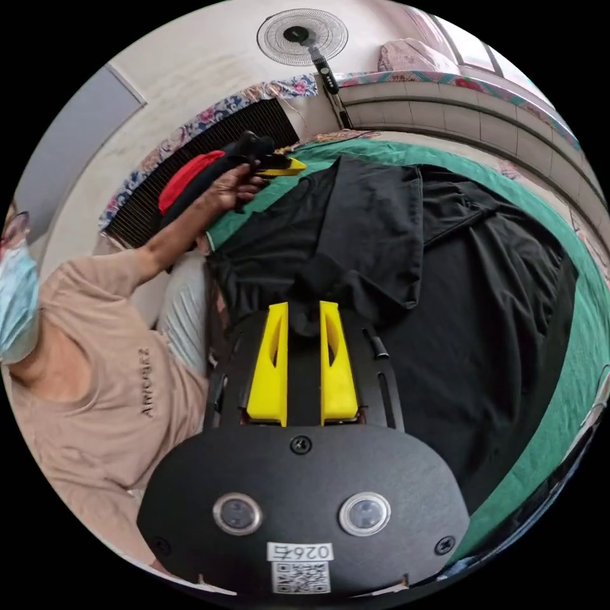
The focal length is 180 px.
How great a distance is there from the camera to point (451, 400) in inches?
6.55

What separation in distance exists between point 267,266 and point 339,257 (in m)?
0.165

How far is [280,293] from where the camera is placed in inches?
13.55

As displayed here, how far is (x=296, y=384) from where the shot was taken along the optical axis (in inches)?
10.32

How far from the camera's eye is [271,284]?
36.5 centimetres

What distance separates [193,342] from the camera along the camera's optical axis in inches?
18.26

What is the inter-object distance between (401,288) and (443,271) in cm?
8.5

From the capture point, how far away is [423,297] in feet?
0.809

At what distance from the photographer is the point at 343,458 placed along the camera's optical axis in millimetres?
41

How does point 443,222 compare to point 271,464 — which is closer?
point 271,464

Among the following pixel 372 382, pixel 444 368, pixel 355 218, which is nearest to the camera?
pixel 372 382

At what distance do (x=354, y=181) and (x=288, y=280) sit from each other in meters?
0.371

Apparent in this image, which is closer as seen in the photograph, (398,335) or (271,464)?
(271,464)

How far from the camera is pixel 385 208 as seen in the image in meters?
0.351

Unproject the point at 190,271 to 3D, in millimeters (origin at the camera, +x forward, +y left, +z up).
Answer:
(464, 354, 113)

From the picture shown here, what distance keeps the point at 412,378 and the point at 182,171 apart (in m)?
1.131

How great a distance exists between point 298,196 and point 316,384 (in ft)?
1.759

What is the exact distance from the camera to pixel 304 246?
0.394 m

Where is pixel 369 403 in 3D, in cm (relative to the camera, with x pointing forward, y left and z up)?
(6.1, -2.4, -3.6)

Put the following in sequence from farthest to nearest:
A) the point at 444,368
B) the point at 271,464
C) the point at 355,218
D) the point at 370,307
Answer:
the point at 355,218, the point at 370,307, the point at 444,368, the point at 271,464

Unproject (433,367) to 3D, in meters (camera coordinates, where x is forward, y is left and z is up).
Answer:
(0.198, -0.169, -0.078)

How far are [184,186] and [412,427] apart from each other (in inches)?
41.99
